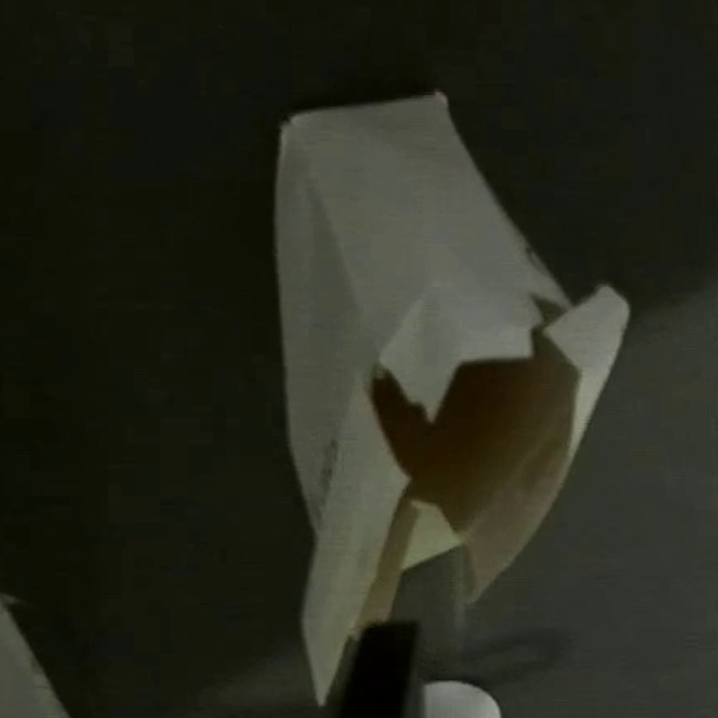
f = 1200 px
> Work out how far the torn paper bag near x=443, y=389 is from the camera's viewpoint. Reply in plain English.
Seen from the camera, the torn paper bag near x=443, y=389 lies at a depth of 17.8 cm.
